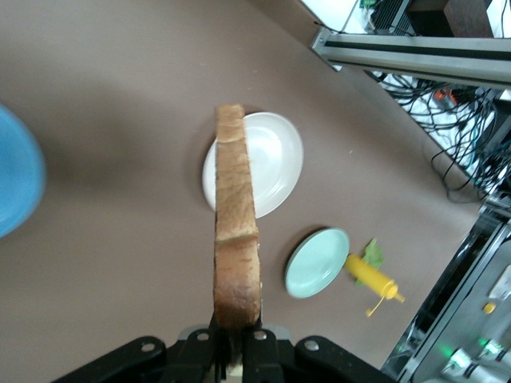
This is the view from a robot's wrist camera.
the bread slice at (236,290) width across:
17 millimeters
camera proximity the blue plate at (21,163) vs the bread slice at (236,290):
the bread slice
